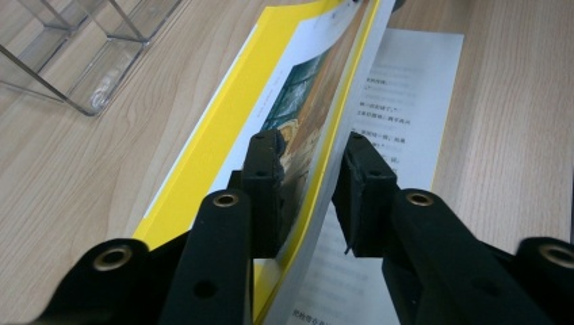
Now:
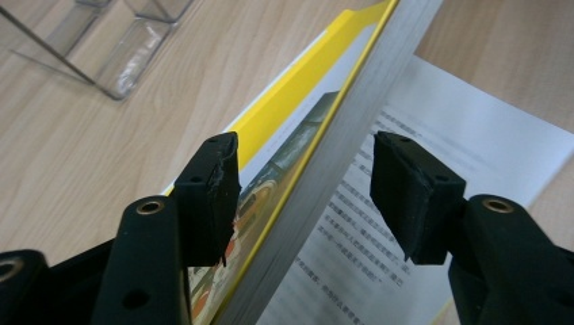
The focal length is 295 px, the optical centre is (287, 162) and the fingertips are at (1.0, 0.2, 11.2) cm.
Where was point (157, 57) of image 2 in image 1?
[130, 75]
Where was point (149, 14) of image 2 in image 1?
[122, 34]
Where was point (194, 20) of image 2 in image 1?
[166, 39]
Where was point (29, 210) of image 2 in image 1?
out of view
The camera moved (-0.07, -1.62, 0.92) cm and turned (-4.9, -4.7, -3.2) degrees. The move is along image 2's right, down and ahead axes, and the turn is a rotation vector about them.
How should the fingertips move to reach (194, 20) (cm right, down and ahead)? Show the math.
Match in image 1: (166, 39)
Lens distortion: small
Corrected for the turn = (166, 39) rotated by (4.9, 4.7, 3.2) degrees = (197, 6)
Shift in y = 6 − 20 = -14 px
Pixels from centre = 6 − 162 = -156 px
Depth = (focal length × move down − pixels from centre × move ahead) / shift = (295 × (-1.62) − (-156) × 0.92) / (-14) = (-477.9 − (-143.52)) / (-14) = -334.38 / (-14) = 23.9 cm
Right of the camera = (x − centre x) × depth / focal length = (194 − 287) × 23.9 / 295 = -7.5 cm
Down from the camera = (y − centre y) × depth / focal length = (20 − 162) × 23.9 / 295 = -11.5 cm
Offset = (right, down, depth) − fingertips = (-7.5, -11.5, 23.9) − (1.0, 0.2, 11.2) = (-8.5, -11.7, 12.7) cm
Between the fingers? no
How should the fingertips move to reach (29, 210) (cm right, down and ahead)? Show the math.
Match in image 1: out of view, so can't triangulate
Estimated depth ≈ 21.4 cm
Right of the camera ≈ -18.9 cm
Down from the camera ≈ 3.5 cm
Offset = (right, down, depth) − fingertips = (-18.9, 3.5, 21.4) − (1.0, 0.2, 11.2) = (-19.9, 3.3, 10.2) cm
Between the fingers? no
